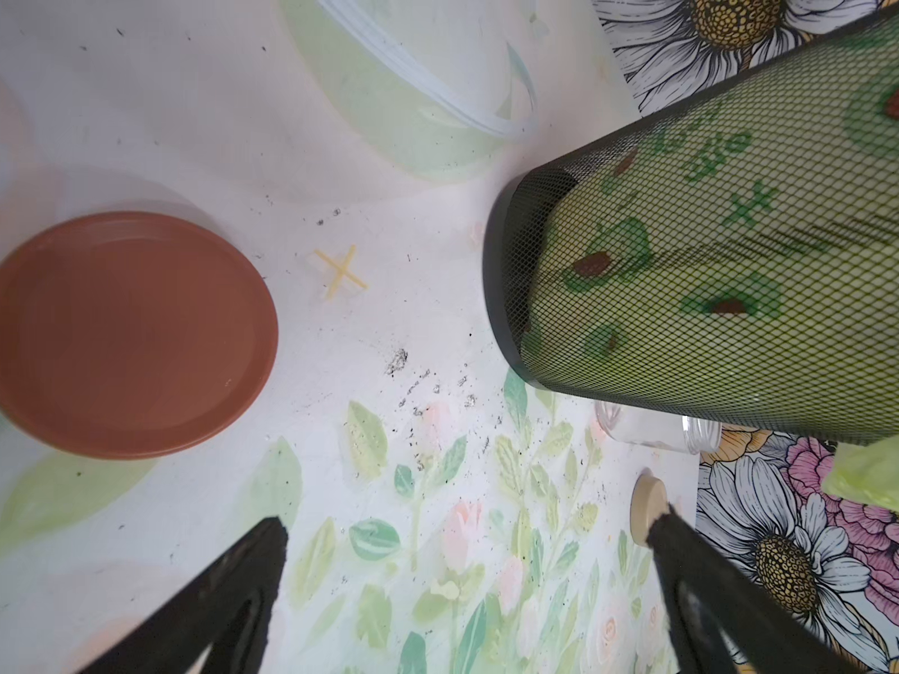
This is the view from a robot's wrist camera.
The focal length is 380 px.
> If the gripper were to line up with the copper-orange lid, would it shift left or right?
Left
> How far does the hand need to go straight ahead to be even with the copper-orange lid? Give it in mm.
48 millimetres
